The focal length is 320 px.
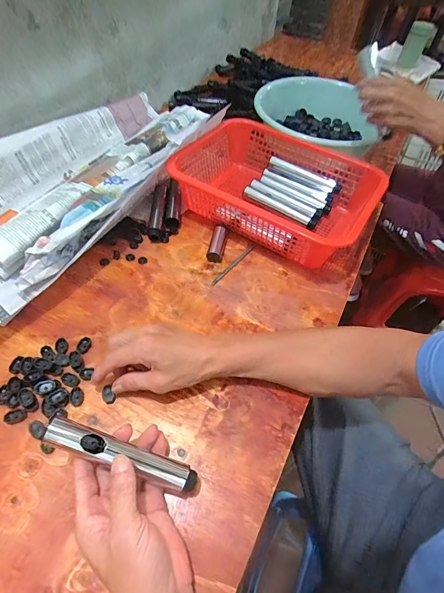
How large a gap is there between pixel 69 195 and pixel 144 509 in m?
0.465

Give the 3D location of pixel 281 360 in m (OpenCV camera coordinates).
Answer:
(0.071, 0.076, 0.387)

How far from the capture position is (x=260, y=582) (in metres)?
0.732

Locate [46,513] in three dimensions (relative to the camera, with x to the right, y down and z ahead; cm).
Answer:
(-17.6, 21.7, 32.5)

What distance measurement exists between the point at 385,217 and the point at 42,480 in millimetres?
889

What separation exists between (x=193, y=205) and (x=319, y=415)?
0.414 meters

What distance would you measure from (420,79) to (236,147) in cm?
86.0

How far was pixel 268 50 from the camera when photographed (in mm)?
1175

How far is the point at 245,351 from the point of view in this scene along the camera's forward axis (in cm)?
38.7

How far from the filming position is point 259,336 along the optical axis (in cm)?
40.4

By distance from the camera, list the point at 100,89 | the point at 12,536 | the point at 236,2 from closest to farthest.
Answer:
the point at 12,536, the point at 100,89, the point at 236,2

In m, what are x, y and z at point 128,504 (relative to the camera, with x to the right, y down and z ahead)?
(-0.078, 0.174, 0.272)

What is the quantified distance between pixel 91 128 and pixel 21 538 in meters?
0.648

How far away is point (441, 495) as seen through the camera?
0.419 metres

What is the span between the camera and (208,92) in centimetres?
86.0

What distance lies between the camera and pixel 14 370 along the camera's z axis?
40.2 centimetres

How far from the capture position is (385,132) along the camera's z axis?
55.9cm

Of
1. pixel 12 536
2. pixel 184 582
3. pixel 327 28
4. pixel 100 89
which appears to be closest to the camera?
pixel 184 582

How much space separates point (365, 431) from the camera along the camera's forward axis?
1.597 ft

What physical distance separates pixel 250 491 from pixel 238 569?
2.58 inches

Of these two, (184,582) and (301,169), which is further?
(301,169)

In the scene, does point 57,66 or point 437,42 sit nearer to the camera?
point 57,66

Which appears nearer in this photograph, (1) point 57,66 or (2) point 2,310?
(2) point 2,310
